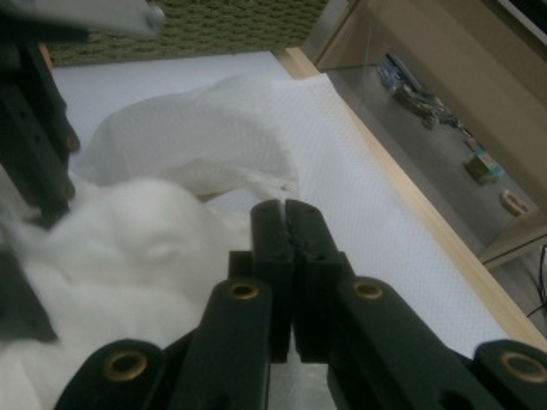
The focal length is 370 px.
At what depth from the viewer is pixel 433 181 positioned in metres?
1.98

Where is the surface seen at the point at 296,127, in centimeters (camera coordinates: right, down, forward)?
(2.6, -9.0, 43.4)

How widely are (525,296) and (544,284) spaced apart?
0.20 metres

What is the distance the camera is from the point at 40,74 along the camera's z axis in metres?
0.16

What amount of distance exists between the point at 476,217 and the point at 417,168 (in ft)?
1.28

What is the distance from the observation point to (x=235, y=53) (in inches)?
17.95

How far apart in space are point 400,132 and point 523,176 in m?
0.69

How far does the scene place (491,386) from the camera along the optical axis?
0.06 m

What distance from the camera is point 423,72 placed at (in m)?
1.65

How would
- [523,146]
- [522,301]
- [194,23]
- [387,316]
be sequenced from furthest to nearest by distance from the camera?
[522,301] → [523,146] → [194,23] → [387,316]

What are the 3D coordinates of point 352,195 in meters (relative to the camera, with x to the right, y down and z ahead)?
(0.087, -0.010, 0.417)

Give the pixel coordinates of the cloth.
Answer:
[142, 248]

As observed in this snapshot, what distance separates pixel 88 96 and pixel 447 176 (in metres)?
2.06

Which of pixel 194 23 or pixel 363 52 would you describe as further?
pixel 363 52

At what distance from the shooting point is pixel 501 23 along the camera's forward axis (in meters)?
1.39

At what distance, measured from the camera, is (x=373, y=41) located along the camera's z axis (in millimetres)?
2025

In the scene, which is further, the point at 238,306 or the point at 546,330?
the point at 546,330

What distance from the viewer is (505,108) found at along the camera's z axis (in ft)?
4.87
